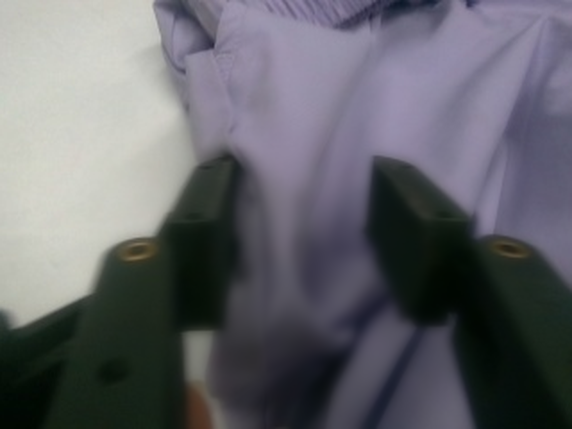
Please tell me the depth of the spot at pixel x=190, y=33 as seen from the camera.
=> The camera is 6.8 inches from the spot at pixel x=190, y=33.
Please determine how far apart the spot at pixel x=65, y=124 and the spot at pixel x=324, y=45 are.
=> Roughly 4.4 inches.
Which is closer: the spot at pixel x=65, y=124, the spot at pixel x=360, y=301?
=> Looks like the spot at pixel x=360, y=301.
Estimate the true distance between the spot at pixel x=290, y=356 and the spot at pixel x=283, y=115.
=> It's about 2.8 inches.
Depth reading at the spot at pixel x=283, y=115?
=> I'd say 4.7 inches.
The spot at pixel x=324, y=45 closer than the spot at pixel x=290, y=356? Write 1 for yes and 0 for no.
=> 0
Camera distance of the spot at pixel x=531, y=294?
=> It's roughly 2.4 inches from the lens.
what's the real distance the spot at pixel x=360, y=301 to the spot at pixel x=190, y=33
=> Best guess: 5.5 inches.
